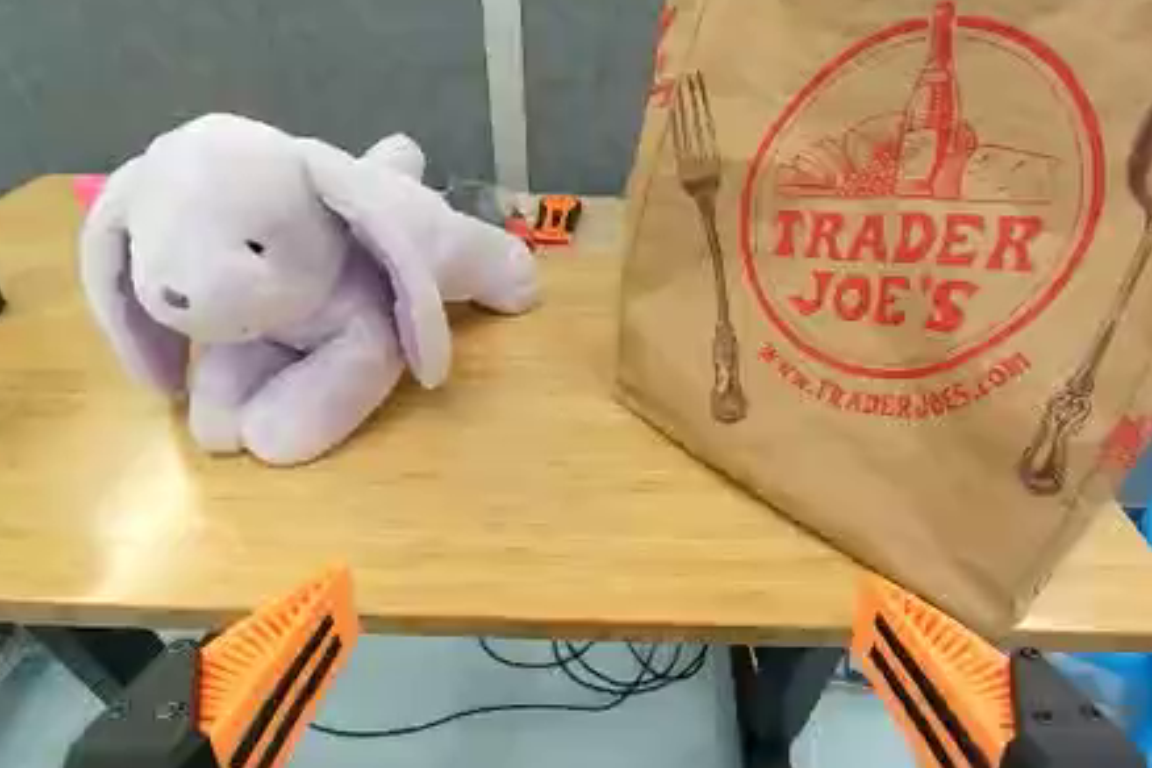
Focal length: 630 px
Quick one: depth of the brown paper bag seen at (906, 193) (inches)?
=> 13.3 in
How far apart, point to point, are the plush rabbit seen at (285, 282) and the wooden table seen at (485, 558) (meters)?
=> 0.193 m
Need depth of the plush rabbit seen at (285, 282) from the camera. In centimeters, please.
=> 35.2 cm
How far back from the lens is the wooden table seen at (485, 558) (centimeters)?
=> 36.6 cm
